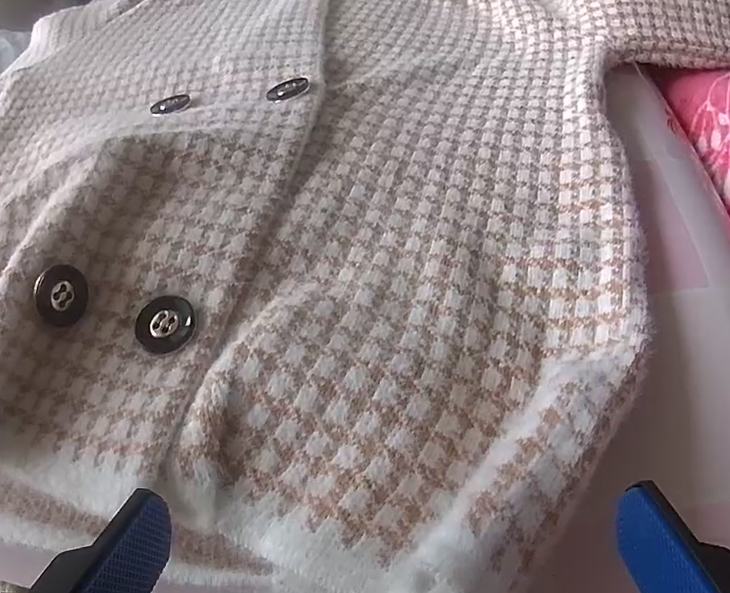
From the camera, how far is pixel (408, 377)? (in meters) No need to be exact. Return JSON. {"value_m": 0.22}
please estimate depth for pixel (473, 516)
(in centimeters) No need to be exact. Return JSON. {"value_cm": 14}
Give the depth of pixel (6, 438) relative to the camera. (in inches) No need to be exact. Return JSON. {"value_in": 8}
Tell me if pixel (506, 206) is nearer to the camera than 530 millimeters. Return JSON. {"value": true}
